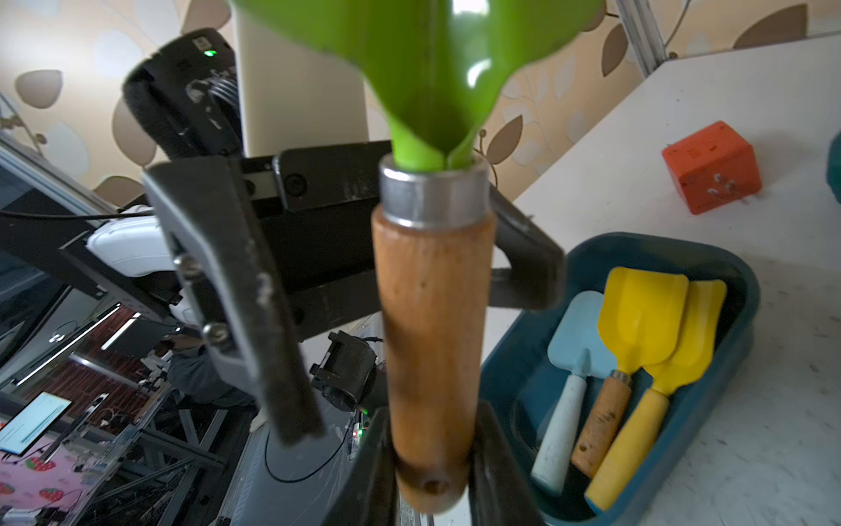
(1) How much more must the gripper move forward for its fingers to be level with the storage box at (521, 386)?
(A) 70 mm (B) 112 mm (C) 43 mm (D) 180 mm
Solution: D
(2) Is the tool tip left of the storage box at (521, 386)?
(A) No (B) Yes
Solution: B
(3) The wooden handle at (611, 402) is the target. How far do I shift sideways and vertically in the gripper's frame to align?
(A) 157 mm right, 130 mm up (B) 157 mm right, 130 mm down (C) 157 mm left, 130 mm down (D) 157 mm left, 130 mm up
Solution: B
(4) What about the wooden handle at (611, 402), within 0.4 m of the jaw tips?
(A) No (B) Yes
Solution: B
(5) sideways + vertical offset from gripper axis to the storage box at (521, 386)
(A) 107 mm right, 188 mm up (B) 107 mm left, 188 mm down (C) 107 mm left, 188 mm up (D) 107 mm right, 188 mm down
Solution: D
